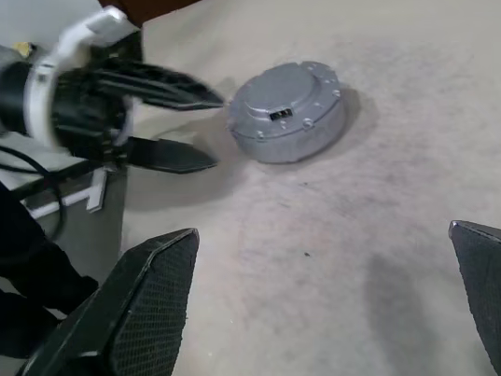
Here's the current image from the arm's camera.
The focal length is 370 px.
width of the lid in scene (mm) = 85
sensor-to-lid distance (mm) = 258
